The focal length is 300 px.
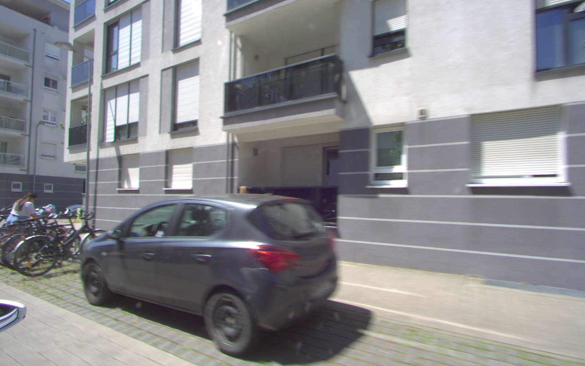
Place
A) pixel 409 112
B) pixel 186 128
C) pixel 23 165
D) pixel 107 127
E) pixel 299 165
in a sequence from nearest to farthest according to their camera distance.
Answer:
pixel 409 112, pixel 299 165, pixel 186 128, pixel 107 127, pixel 23 165

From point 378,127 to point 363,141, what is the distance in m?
0.48

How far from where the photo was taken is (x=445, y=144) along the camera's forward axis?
603 centimetres

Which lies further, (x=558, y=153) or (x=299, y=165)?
(x=299, y=165)

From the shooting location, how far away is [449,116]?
19.8ft

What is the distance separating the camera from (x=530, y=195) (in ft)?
17.3

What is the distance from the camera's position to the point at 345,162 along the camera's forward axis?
23.2 feet

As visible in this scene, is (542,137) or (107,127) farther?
(107,127)

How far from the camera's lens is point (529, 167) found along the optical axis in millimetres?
5452

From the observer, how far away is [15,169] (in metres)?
24.6

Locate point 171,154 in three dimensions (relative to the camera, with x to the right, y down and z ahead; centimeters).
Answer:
(-429, -97, 1073)

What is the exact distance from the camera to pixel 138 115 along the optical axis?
39.2ft

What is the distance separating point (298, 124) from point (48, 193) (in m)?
28.7

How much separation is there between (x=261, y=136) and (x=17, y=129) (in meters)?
27.3

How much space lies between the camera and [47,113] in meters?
26.8

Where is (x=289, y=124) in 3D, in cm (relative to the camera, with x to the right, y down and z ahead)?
(-8, -143, 765)

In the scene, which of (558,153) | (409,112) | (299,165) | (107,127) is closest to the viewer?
(558,153)

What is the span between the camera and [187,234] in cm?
350

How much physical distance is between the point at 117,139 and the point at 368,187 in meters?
10.9

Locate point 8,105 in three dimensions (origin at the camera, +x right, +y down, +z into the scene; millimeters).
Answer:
(-24692, -6464, 26420)

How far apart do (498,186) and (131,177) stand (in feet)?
39.3

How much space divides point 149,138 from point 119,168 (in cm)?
223

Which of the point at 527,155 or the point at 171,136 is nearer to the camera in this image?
the point at 527,155
